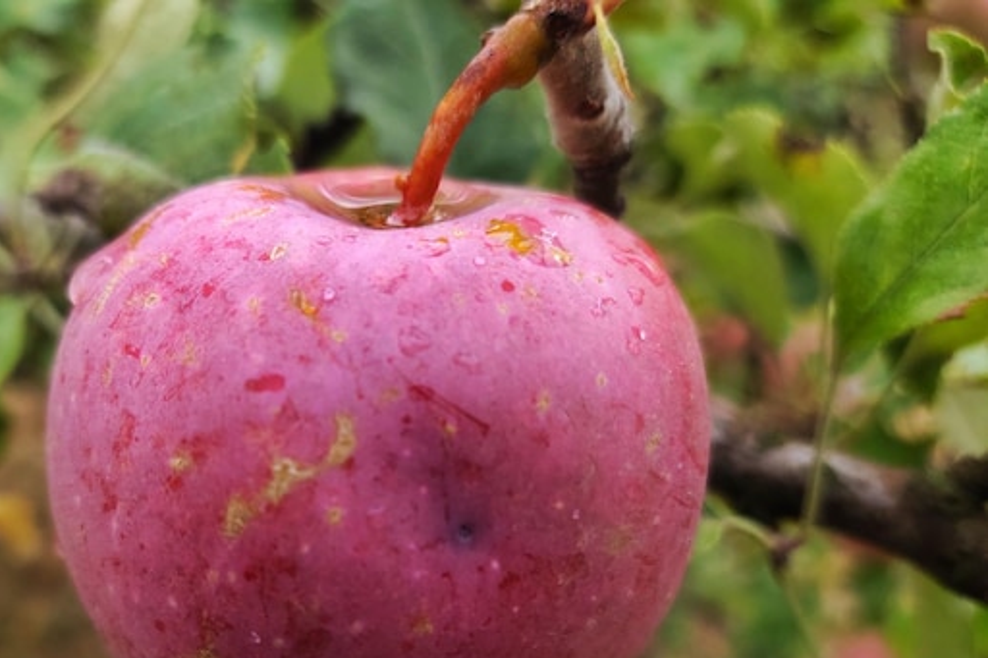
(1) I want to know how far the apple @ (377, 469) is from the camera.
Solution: The camera is separated from the apple @ (377, 469) by 17.7cm.
